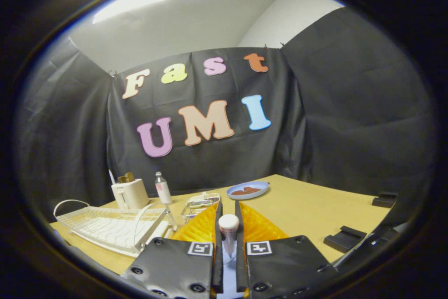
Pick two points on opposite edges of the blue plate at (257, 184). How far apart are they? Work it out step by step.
Physical size ≈ 19.8 cm
Edges: (227, 195), (268, 186)
Apparent size = √((268 - 227)² + (195 - 186)²) = 42 px
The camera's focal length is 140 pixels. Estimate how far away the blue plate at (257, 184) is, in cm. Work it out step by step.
Distance from the camera = focal length × physical size / apparent size = 140 × 19.8 / 42 = 66.0 cm
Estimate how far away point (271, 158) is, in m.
0.970
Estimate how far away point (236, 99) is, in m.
1.043
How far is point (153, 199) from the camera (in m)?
0.750
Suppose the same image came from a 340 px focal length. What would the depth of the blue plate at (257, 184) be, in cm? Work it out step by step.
Distance from the camera = focal length × physical size / apparent size = 340 × 19.8 / 42 = 160.3 cm
